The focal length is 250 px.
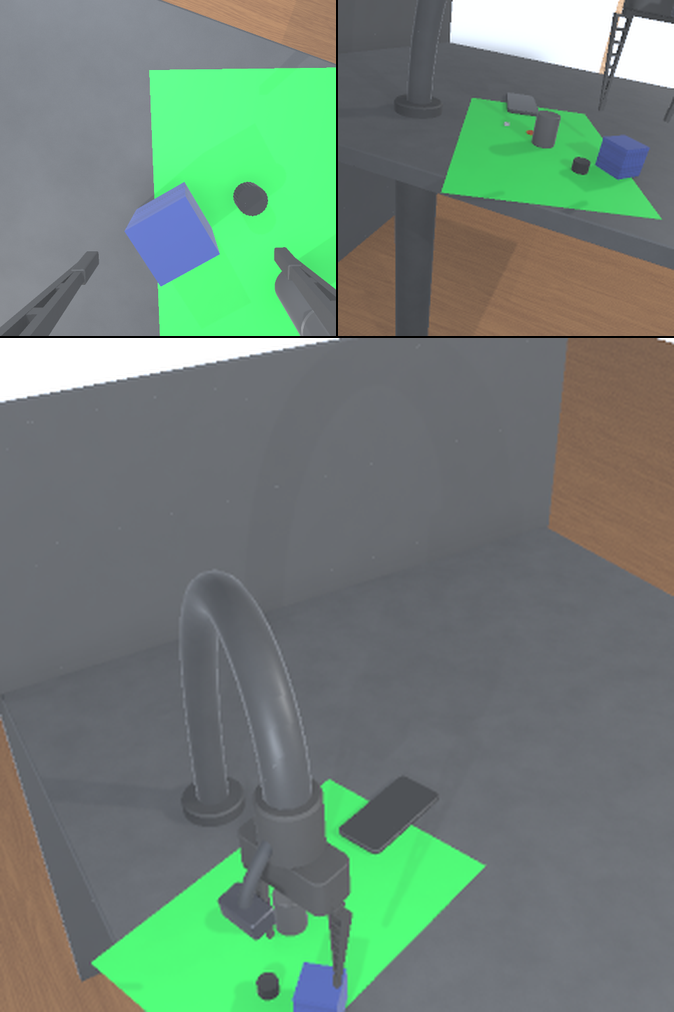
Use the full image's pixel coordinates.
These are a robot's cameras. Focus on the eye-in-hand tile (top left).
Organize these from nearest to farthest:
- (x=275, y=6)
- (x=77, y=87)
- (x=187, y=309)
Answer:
(x=77, y=87) < (x=187, y=309) < (x=275, y=6)

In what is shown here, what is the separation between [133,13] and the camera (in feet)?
0.669

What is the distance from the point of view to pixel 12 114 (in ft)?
0.725

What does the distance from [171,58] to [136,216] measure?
0.429 feet

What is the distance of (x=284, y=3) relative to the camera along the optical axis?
2.900 feet

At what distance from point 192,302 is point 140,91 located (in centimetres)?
19.9

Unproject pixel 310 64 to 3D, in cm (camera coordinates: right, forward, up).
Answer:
(11.9, 20.2, 8.6)

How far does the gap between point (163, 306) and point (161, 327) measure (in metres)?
0.023

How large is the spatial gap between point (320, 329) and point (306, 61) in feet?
0.684

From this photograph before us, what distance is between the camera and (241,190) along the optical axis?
8.08 inches

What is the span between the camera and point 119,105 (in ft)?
0.706

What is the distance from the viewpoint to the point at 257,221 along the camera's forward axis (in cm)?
22.4

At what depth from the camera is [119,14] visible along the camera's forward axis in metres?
0.204

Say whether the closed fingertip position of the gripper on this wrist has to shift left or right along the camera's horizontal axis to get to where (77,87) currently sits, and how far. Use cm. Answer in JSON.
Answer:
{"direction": "left", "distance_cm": 8.4}

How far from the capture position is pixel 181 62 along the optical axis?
0.207 metres

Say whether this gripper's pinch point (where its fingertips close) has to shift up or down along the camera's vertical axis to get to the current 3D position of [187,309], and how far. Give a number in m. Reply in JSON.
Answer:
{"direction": "down", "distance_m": 0.088}

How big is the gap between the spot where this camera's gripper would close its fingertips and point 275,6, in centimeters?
105.4

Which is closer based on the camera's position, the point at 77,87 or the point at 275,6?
the point at 77,87

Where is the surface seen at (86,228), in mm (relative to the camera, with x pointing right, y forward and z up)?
(-72, 233, -54)

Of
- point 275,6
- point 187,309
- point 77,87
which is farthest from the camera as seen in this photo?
point 275,6

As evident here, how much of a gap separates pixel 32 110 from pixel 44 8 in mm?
80

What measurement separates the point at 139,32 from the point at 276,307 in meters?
0.276

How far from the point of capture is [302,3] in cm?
88.0

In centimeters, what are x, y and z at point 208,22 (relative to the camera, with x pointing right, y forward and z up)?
(3.3, 20.2, 11.7)

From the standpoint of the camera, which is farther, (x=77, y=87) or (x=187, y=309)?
(x=187, y=309)
